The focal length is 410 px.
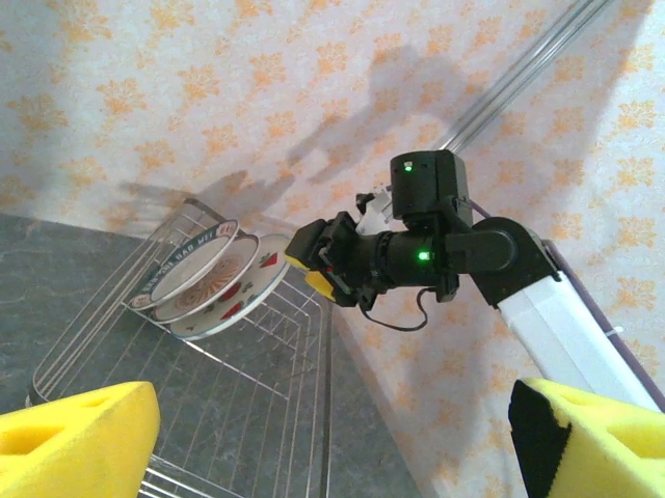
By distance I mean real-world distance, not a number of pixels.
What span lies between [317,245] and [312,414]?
0.353m

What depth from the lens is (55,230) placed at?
1.883 ft

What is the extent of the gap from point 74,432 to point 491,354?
755mm

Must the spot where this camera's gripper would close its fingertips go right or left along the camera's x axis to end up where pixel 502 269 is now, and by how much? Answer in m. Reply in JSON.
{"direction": "right", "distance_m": 0.136}

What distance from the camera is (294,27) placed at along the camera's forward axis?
0.525m

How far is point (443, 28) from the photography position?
623 mm

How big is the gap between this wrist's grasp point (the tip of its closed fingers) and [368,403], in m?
0.735

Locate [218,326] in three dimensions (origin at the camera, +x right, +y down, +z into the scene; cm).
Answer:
(-12.9, 9.1, 48.6)

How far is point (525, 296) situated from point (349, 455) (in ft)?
1.510

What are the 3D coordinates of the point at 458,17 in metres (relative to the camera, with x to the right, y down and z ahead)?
(0.200, -0.356, 0.618)

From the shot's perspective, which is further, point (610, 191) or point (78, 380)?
point (610, 191)

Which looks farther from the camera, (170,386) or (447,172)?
(170,386)

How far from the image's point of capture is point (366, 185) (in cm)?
83.4

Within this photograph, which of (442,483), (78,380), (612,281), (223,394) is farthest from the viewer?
(442,483)

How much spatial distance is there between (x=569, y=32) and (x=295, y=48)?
50.1 cm

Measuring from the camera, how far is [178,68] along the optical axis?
50.2cm

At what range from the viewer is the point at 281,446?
57.7cm

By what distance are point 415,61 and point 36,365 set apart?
2.160ft

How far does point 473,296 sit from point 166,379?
0.542 m

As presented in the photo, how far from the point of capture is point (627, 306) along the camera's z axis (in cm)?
61.0

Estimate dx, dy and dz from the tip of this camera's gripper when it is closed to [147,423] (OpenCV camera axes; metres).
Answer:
(-0.042, 0.005, -0.002)

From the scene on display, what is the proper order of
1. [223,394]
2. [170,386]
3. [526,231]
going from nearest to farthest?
[526,231]
[170,386]
[223,394]

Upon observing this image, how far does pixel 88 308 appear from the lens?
1.729 ft

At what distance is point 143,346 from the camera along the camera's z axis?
0.542 metres

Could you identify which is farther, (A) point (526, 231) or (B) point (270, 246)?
(B) point (270, 246)

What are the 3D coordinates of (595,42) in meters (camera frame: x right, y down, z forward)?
(0.459, -0.356, 0.692)

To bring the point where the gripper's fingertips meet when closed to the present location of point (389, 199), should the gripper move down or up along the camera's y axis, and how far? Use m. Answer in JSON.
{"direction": "up", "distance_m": 0.093}
